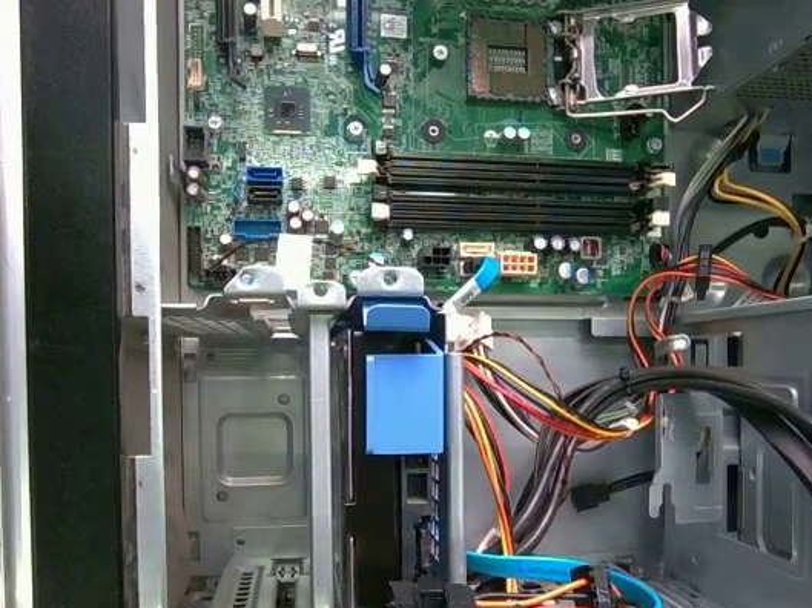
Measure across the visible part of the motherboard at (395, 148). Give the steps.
Actual size ≈ 24.1 cm
Edges: (183, 148), (662, 148)
Size in pixels = 662 - 183 = 479 px
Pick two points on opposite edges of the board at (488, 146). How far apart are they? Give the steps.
Actual size ≈ 23.6 cm
Edges: (195, 142), (661, 149)
Size in pixels = sqrt((661 - 195)^2 + (149 - 142)^2) = 466 px
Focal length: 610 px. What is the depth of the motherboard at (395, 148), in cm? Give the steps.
Distance = focal length * actual size / size in pixels = 610 * 24.1 / 479 = 30.7 cm
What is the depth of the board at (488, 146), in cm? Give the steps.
Distance = focal length * actual size / size in pixels = 610 * 23.6 / 466 = 30.9 cm
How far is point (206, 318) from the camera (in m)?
0.185
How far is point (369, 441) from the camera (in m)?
0.157
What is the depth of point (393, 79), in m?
0.298
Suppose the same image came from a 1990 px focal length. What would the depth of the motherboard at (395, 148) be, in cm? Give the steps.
Distance = focal length * actual size / size in pixels = 1990 * 24.1 / 479 = 100.1 cm
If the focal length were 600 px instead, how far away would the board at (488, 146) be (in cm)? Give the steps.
Distance = focal length * actual size / size in pixels = 600 * 23.6 / 466 = 30.4 cm
